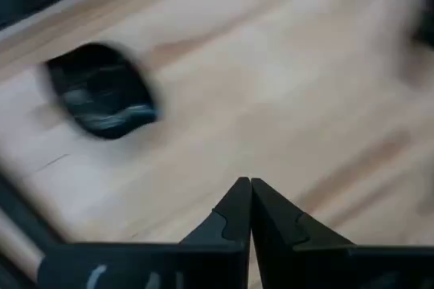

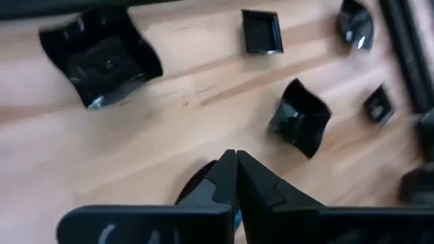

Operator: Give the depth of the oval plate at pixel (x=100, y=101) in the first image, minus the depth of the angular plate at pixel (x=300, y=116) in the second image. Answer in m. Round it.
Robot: -0.09 meters
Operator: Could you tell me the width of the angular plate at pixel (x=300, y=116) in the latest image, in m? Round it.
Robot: roughly 0.08 meters
